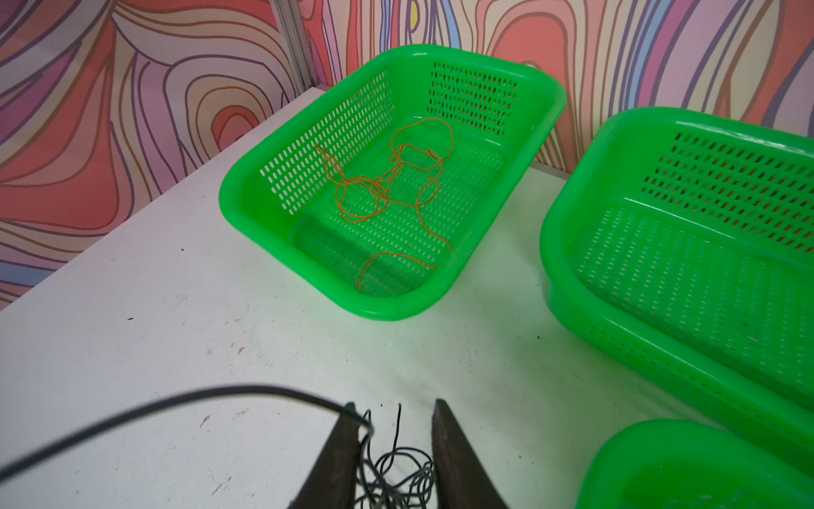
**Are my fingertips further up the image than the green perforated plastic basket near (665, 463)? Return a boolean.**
True.

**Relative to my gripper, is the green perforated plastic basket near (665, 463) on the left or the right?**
Right.

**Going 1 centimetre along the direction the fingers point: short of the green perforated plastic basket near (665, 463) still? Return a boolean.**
True

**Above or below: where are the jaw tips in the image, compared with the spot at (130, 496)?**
Above.

